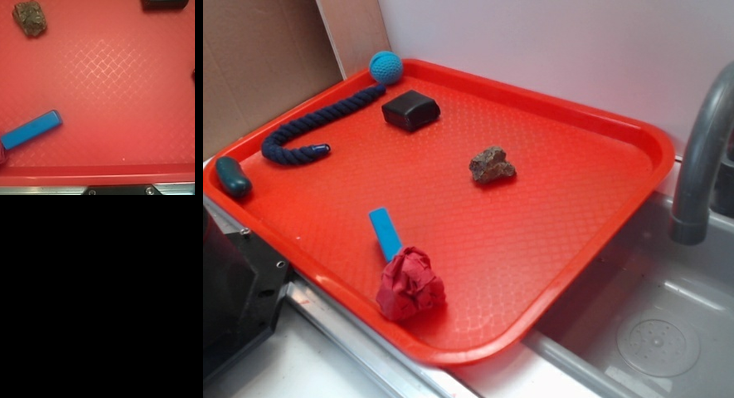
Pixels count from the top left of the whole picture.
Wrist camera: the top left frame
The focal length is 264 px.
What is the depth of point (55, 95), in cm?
29.1
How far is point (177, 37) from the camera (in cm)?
29.8
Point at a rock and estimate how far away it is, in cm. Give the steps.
Position in the image: (29, 17)
Edge pixels: (22, 2), (38, 35)
Size in pixels = √((38 − 22)² + (35 − 2)²) = 37 px
True size ≈ 3.8 cm
Distance = focal length × true size / size in pixels = 264 × 3.8 / 37 = 27.1 cm
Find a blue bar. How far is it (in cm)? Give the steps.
Position in the image: (31, 130)
Edge pixels: (2, 144), (59, 115)
Size in pixels = √((59 − 2)² + (144 − 115)²) = 64 px
True size ≈ 6.6 cm
Distance = focal length × true size / size in pixels = 264 × 6.6 / 64 = 27.2 cm
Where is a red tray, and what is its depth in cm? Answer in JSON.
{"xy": [96, 75], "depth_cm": 29.3}
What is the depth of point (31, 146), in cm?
28.6
